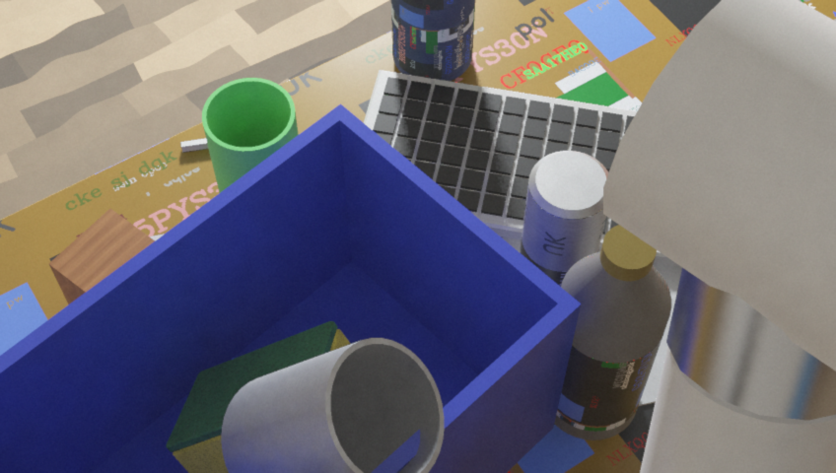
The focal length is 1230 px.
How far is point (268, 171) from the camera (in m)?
0.740
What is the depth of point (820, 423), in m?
0.413
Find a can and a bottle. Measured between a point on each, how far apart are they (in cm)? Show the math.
Can: at (563, 212), depth ≈ 77.0 cm
Bottle: at (612, 335), depth ≈ 71.3 cm
Offset across the image ≈ 7.6 cm
Depth offset = 77.0 - 71.3 = 5.7 cm
Distance = sqrt(offset across the image^2 + depth offset^2) = sqrt(7.6^2 + 5.7^2) = 9.5 cm
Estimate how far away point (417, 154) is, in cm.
93.7
